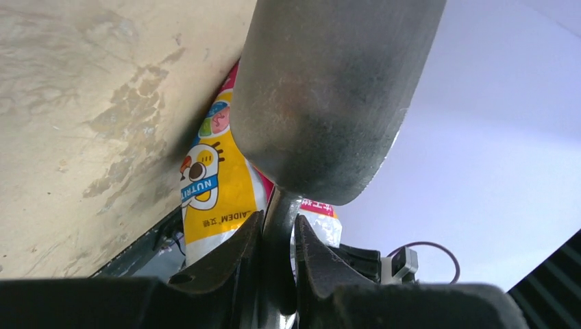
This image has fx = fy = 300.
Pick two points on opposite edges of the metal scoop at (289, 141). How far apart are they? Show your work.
Actual size ≈ 5.4 cm
Edges: (230, 122), (376, 171)
Size in pixels = sqrt((376 - 230)^2 + (171 - 122)^2) = 154 px
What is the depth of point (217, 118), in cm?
38.7
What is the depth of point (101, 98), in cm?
22.3
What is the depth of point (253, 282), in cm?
9.4
